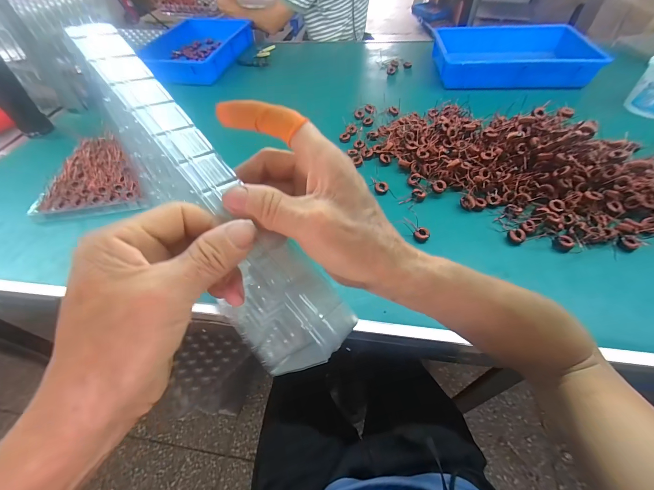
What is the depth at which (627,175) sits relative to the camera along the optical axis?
484 mm

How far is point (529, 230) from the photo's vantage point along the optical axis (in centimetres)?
49.4

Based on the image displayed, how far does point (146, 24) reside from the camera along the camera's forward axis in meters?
1.344

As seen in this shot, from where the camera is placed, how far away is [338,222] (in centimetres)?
15.5

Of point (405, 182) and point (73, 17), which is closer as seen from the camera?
point (405, 182)

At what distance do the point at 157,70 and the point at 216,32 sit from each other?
0.450m

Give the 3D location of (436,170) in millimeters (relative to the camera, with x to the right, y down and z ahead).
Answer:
(228, -155, 597)

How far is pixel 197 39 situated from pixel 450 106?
1077mm

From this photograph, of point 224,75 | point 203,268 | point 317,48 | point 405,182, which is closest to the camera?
point 203,268

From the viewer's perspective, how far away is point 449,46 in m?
0.870

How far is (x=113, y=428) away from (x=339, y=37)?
1.387m

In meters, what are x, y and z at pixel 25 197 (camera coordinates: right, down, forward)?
(-0.708, -0.111, 0.673)

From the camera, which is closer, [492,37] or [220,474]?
[492,37]

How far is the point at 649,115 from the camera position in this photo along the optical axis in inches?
26.80

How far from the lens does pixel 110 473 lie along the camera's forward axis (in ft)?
2.915

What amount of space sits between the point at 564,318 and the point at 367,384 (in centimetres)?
40.2

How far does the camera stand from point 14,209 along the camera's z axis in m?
0.640

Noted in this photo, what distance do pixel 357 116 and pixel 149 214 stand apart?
0.722 metres

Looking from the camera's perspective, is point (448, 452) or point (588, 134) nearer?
point (448, 452)

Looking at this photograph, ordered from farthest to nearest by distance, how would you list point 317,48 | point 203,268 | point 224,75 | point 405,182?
point 317,48 > point 224,75 > point 405,182 > point 203,268

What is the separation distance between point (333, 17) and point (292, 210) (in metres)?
1.289

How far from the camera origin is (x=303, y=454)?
40.9cm

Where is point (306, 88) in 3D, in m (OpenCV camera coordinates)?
(-0.066, -0.504, 0.921)
